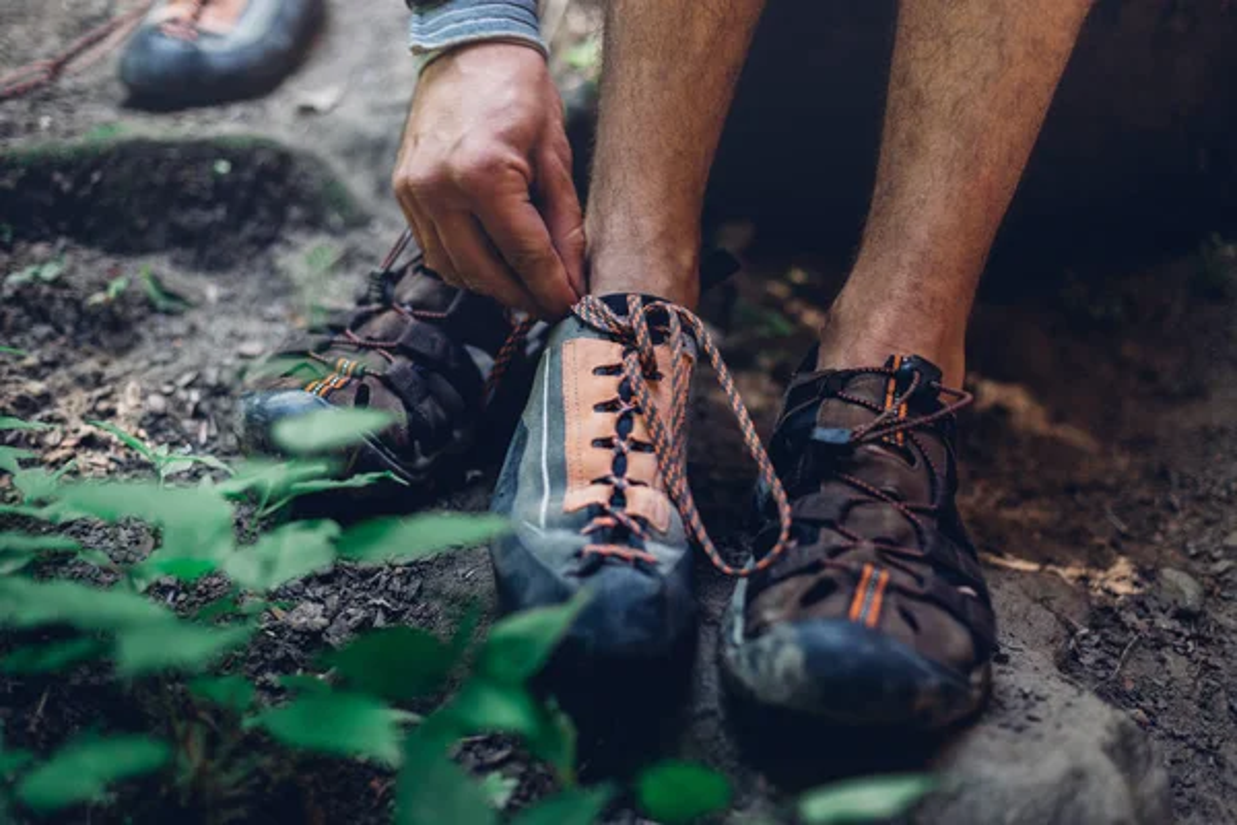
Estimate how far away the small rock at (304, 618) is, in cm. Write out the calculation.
Endpoints: (283, 618), (330, 621)
Physical size ≈ 2.5 cm
Size in the image = √((330 - 283)² + (621 - 618)²) = 47 px
Focal length ≈ 1670 px
Distance from the camera = focal length × physical size / size in the image = 1670 × 2.5 / 47 = 88.8 cm
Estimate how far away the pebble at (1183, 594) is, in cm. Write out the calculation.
Endpoints: (1176, 568), (1176, 614)
Physical size ≈ 2.7 cm
Size in the image = 614 - 568 = 46 px
Distance from the camera = focal length × physical size / size in the image = 1670 × 2.7 / 46 = 98.0 cm
